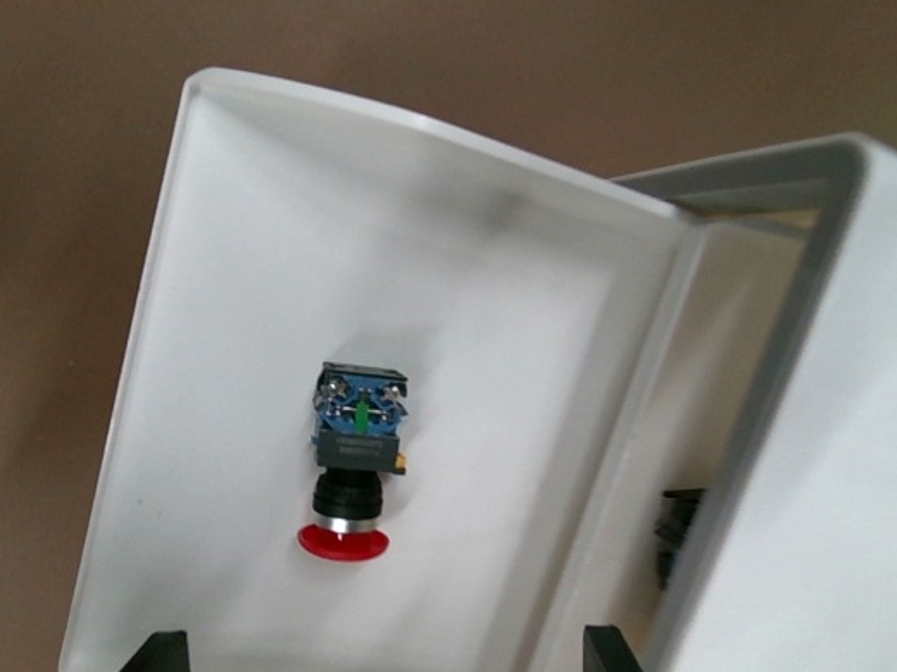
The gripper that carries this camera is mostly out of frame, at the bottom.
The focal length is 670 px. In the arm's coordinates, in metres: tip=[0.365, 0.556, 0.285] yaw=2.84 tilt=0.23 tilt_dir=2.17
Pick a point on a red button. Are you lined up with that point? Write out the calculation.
Red button: at (356, 464)
Spot straight below the gripper: (350, 472)
Offset right in the picture: about 0.002 m
Offset up in the picture: about 0.003 m
Picture right, in the arm's axes = (cos(yaw), sin(yaw)) = (cos(2.84), sin(2.84)) = (-0.955, 0.297)
Picture up, in the arm's axes = (-sin(yaw), cos(yaw)) = (-0.297, -0.955)
Move = offset right * picture right + offset up * picture up = 0.002 * (-0.955, 0.297) + 0.003 * (-0.297, -0.955) = (-0.003, -0.002) m
Target = tip + move = (0.365, 0.556) + (-0.003, -0.002) = (0.362, 0.554) m
Distance to move = sqrt((-0.003)^2 + (-0.002)^2) = 0.004 m
Lined up (within 0.02 m)? 0.004 < 0.02, so yes
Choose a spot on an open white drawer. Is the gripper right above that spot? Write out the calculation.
Open white drawer: at (206, 343)
Spot straight below the gripper: (350, 472)
Offset right in the picture: about -0.054 m
Offset up in the picture: about 0.052 m
Picture right, in the arm's axes = (cos(yaw), sin(yaw)) = (cos(2.84), sin(2.84)) = (-0.955, 0.297)
Picture up, in the arm's axes = (-sin(yaw), cos(yaw)) = (-0.297, -0.955)
Move = offset right * picture right + offset up * picture up = -0.054 * (-0.955, 0.297) + 0.052 * (-0.297, -0.955) = (0.036, -0.066) m
Target = tip + move = (0.365, 0.556) + (0.036, -0.066) = (0.401, 0.490) m
Distance to move = sqrt(0.036^2 + (-0.066)^2) = 0.075 m
Lined up (within 0.02 m)? 0.075 >= 0.02, so no
